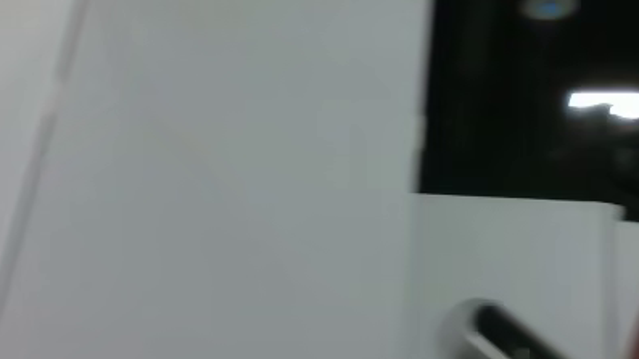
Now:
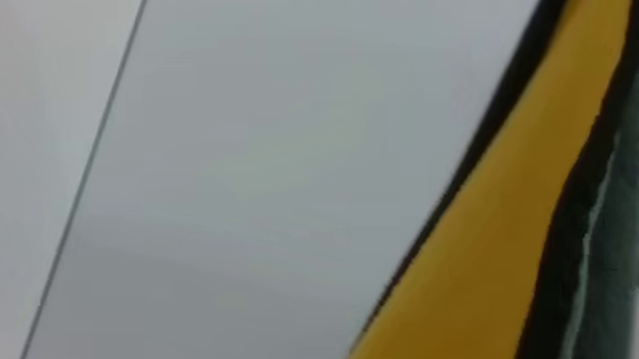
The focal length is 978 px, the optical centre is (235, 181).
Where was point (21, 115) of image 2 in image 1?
out of view
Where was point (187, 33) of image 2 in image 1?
[38, 344]
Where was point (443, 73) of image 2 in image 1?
[298, 351]
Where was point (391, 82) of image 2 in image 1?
out of view
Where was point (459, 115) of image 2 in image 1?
out of view
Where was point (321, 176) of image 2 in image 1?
out of view
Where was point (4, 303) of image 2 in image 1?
out of view
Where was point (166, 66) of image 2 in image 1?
out of view
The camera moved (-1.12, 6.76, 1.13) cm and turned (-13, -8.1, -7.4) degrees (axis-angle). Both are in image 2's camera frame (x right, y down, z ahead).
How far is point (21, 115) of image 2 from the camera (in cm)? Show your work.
Same point in image 1: out of view, so can't triangulate
Estimated depth: about 80.0 cm
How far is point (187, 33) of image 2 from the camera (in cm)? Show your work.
Same point in image 1: (38, 344)
Lens distortion: small
With the camera's turn undone = (38, 344) rotated by (13, 8.1, 7.4) degrees = (176, 103)
Shift in y = 103 - 33 = 70 px
Pixels from centre = 103 - 181 = -78 px
Depth = (focal length * move down - pixels from centre * move ahead) / shift = (978 * 6.76 - (-78) * 1.13) / 70 = (6611.28 - (-88.14)) / 70 = 6699.42 / 70 = 95.7 cm
